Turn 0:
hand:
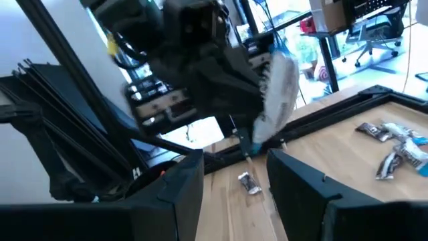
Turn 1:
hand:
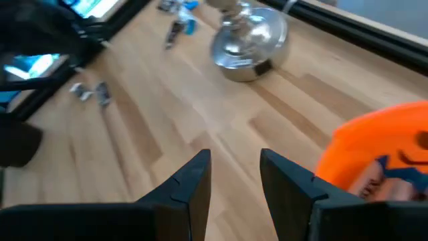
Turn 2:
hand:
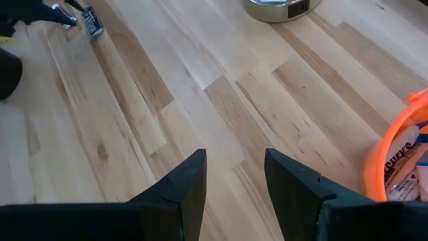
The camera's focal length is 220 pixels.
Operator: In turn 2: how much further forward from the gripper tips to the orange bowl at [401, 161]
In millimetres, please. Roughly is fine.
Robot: 78 mm
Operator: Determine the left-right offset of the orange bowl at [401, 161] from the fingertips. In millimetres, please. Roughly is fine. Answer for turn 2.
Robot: 159 mm to the right
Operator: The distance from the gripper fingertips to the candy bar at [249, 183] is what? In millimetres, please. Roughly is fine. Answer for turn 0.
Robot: 444 mm
